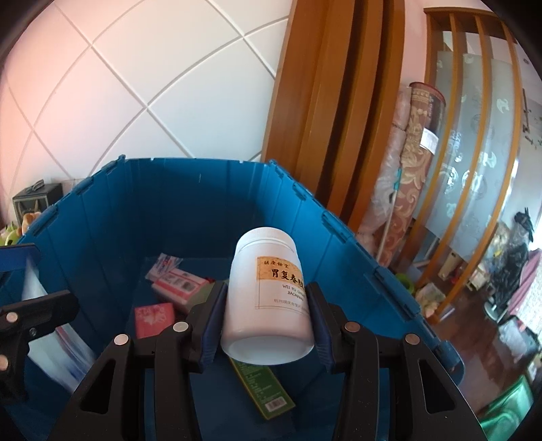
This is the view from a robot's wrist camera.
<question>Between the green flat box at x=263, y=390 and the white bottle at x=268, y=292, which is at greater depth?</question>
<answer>green flat box</answer>
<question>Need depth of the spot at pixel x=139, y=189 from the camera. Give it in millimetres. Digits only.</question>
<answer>457</answer>
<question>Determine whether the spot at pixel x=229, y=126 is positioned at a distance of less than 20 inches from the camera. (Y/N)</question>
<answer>N.</answer>
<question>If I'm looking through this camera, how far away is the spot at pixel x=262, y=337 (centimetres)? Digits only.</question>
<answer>8.0</answer>
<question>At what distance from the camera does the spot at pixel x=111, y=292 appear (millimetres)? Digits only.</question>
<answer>307</answer>
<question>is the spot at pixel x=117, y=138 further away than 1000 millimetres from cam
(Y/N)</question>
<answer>N.</answer>
